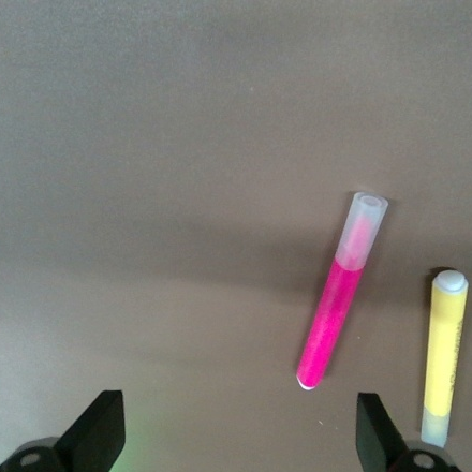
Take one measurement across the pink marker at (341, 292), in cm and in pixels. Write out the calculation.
True size ≈ 1.5 cm
Opposite edges: (325, 287), (352, 296)
Apparent size = sqrt((352 - 325)^2 + (296 - 287)^2) = 28 px
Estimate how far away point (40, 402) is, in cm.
37.3
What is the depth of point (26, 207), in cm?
24.7
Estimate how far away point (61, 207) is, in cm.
24.0
